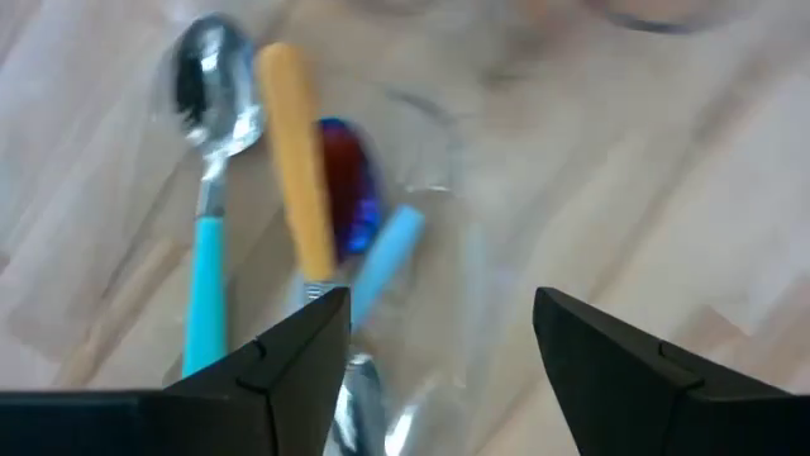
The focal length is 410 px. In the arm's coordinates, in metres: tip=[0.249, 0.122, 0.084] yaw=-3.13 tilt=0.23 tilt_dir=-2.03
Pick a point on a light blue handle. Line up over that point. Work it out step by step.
Light blue handle: pixel (385, 252)
Going straight down, the gripper lands at: (410, 242)
Offset right in the image ≈ -0.012 m
Offset up in the image ≈ -0.005 m
Image right, in the arm's axes = (cos(yaw), sin(yaw)) = (cos(-3.13), sin(-3.13)) = (-1.000, -0.012)
Image up, in the arm's axes = (-sin(yaw), cos(yaw)) = (0.012, -1.000)
Move = offset right × image right + offset up × image up = -0.012 × (-1.000, -0.012) + (-0.005) × (0.012, -1.000) = (0.012, 0.005) m
Goal = tip + move = (0.249, 0.122) + (0.012, 0.005) = (0.261, 0.127) m
Distance to move = √(0.012² + 0.005²) = 0.013 m
Lined up to begin with (within 0.02 m)? 0.013 < 0.02, so yes
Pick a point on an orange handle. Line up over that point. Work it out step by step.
Orange handle: pixel (295, 164)
Going straight down, the gripper lands at: (410, 242)
Offset right in the image ≈ -0.051 m
Offset up in the image ≈ 0.039 m
Image right, in the arm's axes = (cos(yaw), sin(yaw)) = (cos(-3.13), sin(-3.13)) = (-1.000, -0.012)
Image up, in the arm's axes = (-sin(yaw), cos(yaw)) = (0.012, -1.000)
Move = offset right × image right + offset up × image up = -0.051 × (-1.000, -0.012) + 0.039 × (0.012, -1.000) = (0.051, -0.038) m
Goal = tip + move = (0.249, 0.122) + (0.051, -0.038) = (0.300, 0.084) m
Distance to move = √(0.051² + (-0.038)²) = 0.064 m
Lined up to begin with (within 0.02 m)? 0.064 ≥ 0.02, so no
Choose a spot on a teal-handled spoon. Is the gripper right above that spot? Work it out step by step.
Teal-handled spoon: pixel (206, 191)
Going straight down, the gripper lands at: (410, 242)
Offset right in the image ≈ -0.096 m
Offset up in the image ≈ 0.026 m
Image right, in the arm's axes = (cos(yaw), sin(yaw)) = (cos(-3.13), sin(-3.13)) = (-1.000, -0.012)
Image up, in the arm's axes = (-sin(yaw), cos(yaw)) = (0.012, -1.000)
Move = offset right × image right + offset up × image up = -0.096 × (-1.000, -0.012) + 0.026 × (0.012, -1.000) = (0.096, -0.025) m
Goal = tip + move = (0.249, 0.122) + (0.096, -0.025) = (0.345, 0.097) m
Distance to move = √(0.096² + (-0.025)²) = 0.099 m
Lined up (within 0.02 m)? 0.099 ≥ 0.02, so no
